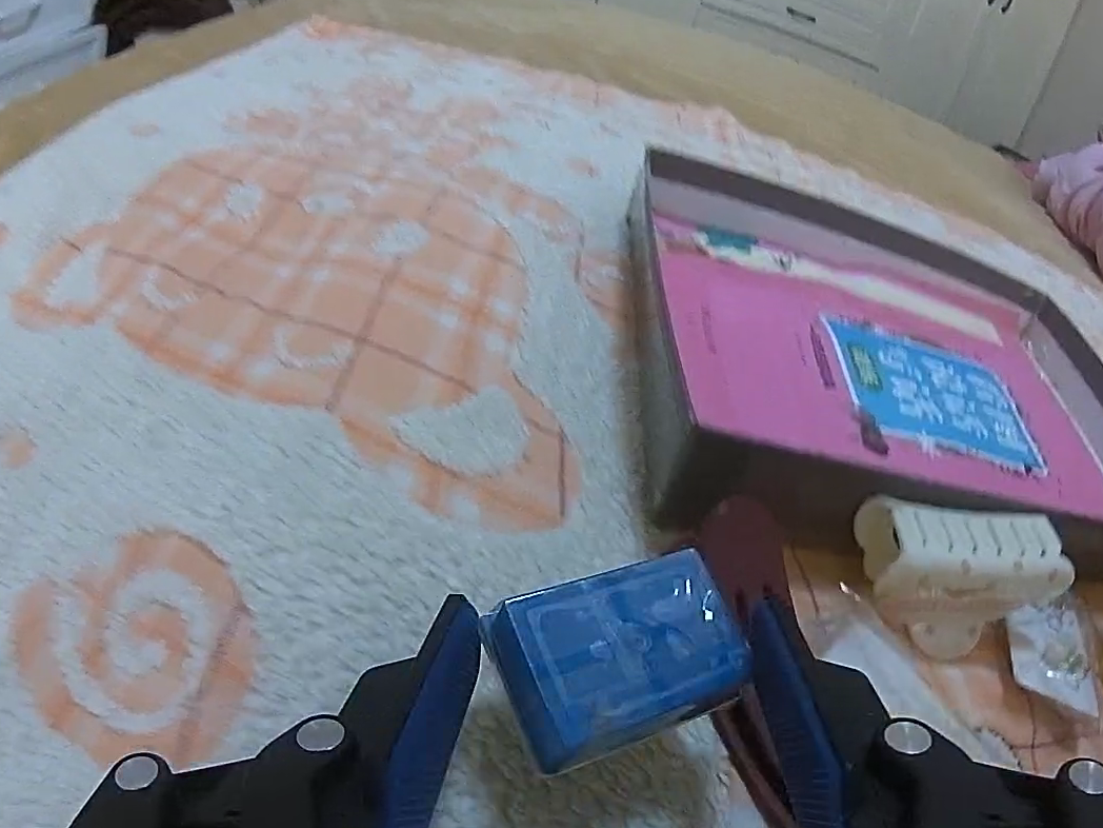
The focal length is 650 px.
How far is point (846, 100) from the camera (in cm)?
109.1
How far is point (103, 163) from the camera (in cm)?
24.4
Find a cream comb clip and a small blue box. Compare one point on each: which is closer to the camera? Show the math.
Cream comb clip: at (947, 575), depth ≈ 16.1 cm
Small blue box: at (602, 661), depth ≈ 10.3 cm
Depths: 10.3 < 16.1
Closer: small blue box
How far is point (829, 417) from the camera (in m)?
0.251
